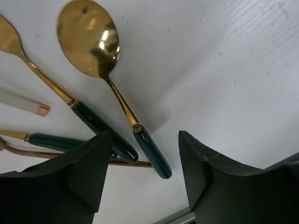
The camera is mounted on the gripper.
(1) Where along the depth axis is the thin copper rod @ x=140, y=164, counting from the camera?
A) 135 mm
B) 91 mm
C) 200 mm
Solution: C
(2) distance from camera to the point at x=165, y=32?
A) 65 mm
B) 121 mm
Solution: B
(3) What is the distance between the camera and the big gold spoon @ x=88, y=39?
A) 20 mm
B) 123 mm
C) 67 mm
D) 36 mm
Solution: B
